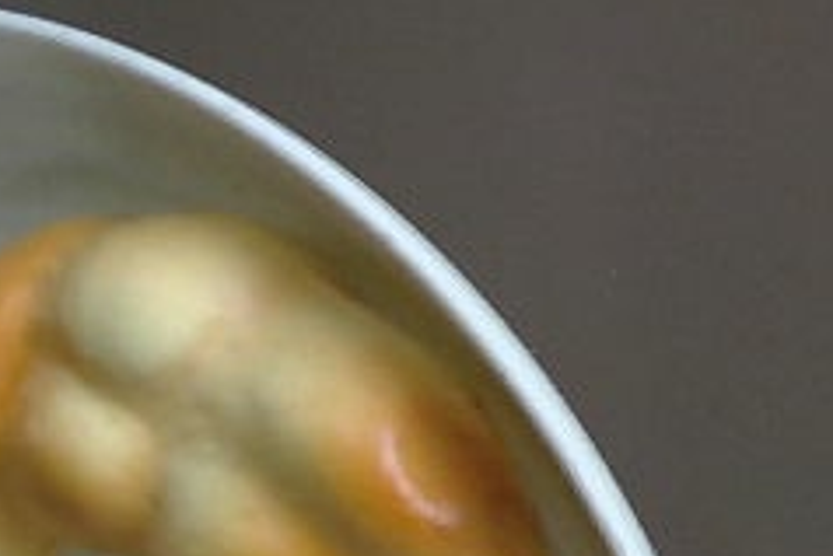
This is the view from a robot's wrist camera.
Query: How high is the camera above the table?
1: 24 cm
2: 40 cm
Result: 2
